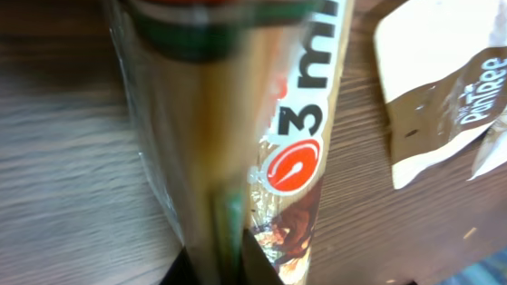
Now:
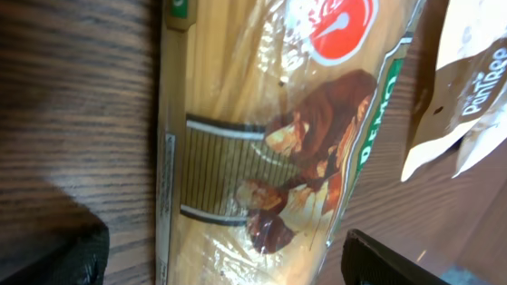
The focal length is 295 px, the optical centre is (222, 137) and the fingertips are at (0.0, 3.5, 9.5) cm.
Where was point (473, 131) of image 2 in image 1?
[494, 130]
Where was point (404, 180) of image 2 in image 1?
[400, 187]
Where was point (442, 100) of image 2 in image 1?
[411, 125]
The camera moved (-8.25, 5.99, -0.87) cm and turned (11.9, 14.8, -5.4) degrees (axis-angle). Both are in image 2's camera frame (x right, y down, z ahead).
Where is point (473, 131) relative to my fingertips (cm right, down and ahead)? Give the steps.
In image 1: (494, 130)
Lens distortion: small
With the camera's turn undone = (494, 130) rotated by (-11.9, -14.8, 5.4) degrees = (379, 207)
Parallax in x = 379 - 473 = -94 px
Pixels from centre = 379 - 222 = 157 px
Depth = (focal length * move right - pixels from centre * move ahead) / parallax = (295 * (-8.25) - 157 * (-0.87)) / (-94) = (-2433.75 - (-136.59)) / (-94) = -2297.16 / (-94) = 24.4 cm
Right of the camera ~ 21.1 cm
Down from the camera ~ -0.5 cm
From the fingertips = (right, down, depth) - fingertips = (21.1, -0.5, 24.4) - (0.0, 3.5, 9.5) = (21.1, -4.0, 14.9) cm
Is that point where the fingertips would close? no
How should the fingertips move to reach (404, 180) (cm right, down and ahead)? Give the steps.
In image 1: (400, 187)
Lens distortion: small
With the camera's turn undone = (400, 187) rotated by (-11.9, -14.8, 5.4) degrees = (308, 257)
Parallax in x = 308 - 404 = -96 px
Pixels from centre = 308 - 222 = 86 px
Depth = (focal length * move right - pixels from centre * move ahead) / parallax = (295 * (-8.25) - 86 * (-0.87)) / (-96) = (-2433.75 - (-74.82)) / (-96) = -2358.93 / (-96) = 24.6 cm
Right of the camera = (x - centre x) * depth / focal length = (404 - 222) * 24.6 / 295 = 15.2 cm
Down from the camera = (y - centre y) * depth / focal length = (180 - 137) * 24.6 / 295 = 3.6 cm
From the fingertips = (right, down, depth) - fingertips = (15.2, 3.6, 24.6) - (0.0, 3.5, 9.5) = (15.2, 0.1, 15.1) cm
Is that point where the fingertips would close? no
